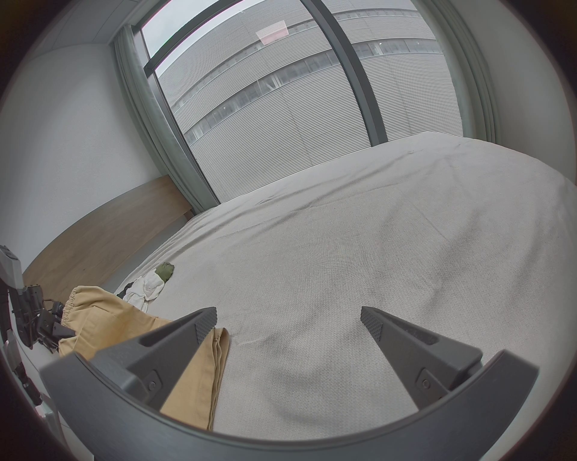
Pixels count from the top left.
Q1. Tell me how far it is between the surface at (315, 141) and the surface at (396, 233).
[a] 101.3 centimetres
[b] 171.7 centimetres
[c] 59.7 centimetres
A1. [a] 101.3 centimetres

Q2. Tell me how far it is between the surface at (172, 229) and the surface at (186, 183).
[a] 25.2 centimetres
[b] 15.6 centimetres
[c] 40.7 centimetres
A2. [c] 40.7 centimetres

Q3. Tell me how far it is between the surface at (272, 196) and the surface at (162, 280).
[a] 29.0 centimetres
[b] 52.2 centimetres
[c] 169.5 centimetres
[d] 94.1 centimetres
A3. [b] 52.2 centimetres

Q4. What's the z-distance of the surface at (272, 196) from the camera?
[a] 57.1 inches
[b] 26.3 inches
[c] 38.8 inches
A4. [b] 26.3 inches

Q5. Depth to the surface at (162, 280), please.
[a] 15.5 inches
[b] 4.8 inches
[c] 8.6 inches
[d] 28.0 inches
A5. [a] 15.5 inches

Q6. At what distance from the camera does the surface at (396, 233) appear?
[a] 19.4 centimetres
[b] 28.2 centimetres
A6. [a] 19.4 centimetres

